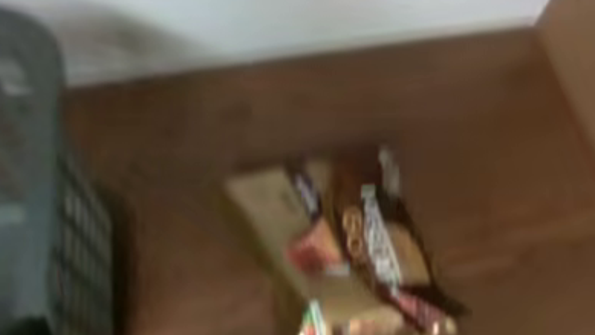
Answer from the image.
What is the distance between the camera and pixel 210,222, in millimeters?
Approx. 585mm.
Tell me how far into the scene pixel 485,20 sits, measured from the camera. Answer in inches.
Approx. 27.9in.
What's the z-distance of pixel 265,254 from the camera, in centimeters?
Approx. 48.1cm.
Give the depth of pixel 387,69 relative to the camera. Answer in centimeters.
Approx. 68.5cm.
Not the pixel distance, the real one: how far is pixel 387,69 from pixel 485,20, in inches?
Approx. 6.8in.
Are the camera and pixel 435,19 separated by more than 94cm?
Nope.
